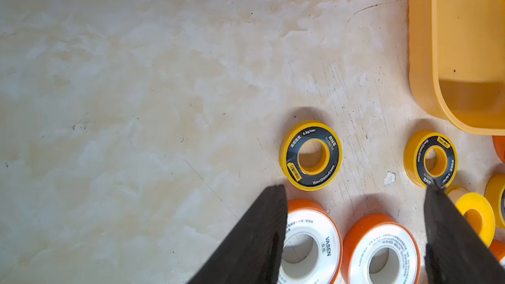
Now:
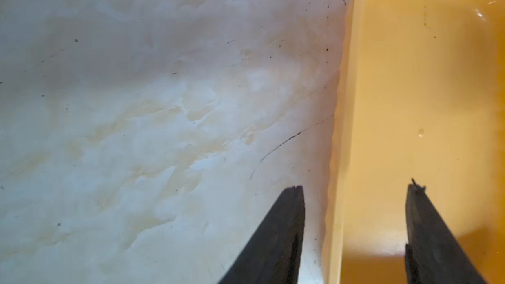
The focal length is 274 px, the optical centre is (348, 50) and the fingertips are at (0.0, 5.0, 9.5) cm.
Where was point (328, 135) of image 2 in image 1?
[394, 11]
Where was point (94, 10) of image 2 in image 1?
out of view
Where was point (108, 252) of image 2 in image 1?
[273, 36]
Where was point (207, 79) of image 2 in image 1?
out of view
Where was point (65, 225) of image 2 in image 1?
[254, 15]
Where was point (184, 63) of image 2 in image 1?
out of view
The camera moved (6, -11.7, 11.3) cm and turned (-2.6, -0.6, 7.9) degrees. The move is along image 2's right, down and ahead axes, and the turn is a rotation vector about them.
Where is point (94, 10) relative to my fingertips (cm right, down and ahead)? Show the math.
Match in image 1: out of view, so can't triangulate
Depth by eye ~ 16.2 cm
Right of the camera ~ -15.0 cm
Down from the camera ~ -2.2 cm
Offset = (right, down, depth) - fingertips = (-15.0, -2.2, 16.2) - (0.0, 5.0, 9.5) = (-15.0, -7.2, 6.7) cm
Between the fingers? no
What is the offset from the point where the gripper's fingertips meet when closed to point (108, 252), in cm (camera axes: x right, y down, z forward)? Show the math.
Match in image 1: (273, 36)
Lens distortion: small
Without the rotation = (273, 36) rotated by (2.6, 0.6, -7.9) degrees = (274, 34)
Disparity in y = 34 - 252 = -218 px
Pixels from centre = 34 - 50 = -16 px
Depth = (focal length * move down - pixels from centre * move ahead) / disparity = (274 * (-11.7) - (-16) * 11.3) / (-218) = (-3205.8 - (-180.8)) / (-218) = -3025 / (-218) = 13.9 cm
Right of the camera ~ -12.2 cm
Down from the camera ~ 9.7 cm
Offset = (right, down, depth) - fingertips = (-12.2, 9.7, 13.9) - (0.0, 5.0, 9.5) = (-12.2, 4.7, 4.4) cm
Between the fingers? no
